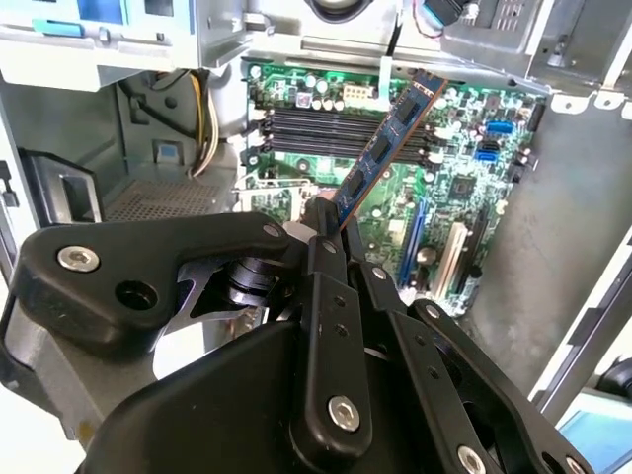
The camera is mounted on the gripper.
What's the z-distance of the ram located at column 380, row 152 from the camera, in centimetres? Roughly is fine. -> The ram located at column 380, row 152 has a depth from the camera of 14 cm.
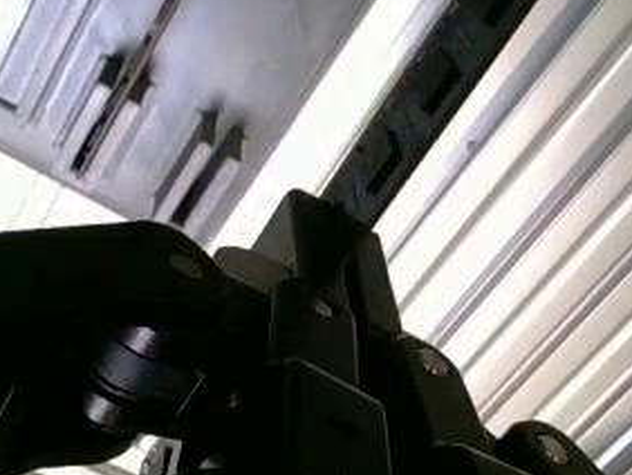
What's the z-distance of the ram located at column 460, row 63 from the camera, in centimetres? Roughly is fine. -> The ram located at column 460, row 63 has a depth from the camera of 15 cm.
